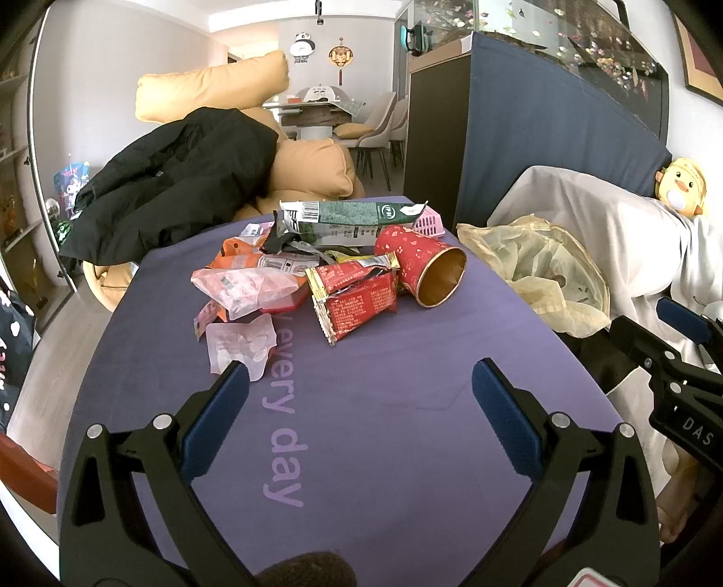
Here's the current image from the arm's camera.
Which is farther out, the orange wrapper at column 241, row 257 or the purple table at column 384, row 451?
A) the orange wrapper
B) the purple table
A
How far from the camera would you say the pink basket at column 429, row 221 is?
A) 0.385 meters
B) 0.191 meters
A
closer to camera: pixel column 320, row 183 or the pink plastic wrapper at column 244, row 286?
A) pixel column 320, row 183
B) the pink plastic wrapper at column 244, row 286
B
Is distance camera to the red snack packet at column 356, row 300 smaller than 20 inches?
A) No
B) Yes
B
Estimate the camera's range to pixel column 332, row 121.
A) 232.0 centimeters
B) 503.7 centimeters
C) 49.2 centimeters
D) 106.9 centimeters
A
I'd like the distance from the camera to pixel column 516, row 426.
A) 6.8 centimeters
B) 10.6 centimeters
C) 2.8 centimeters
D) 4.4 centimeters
A
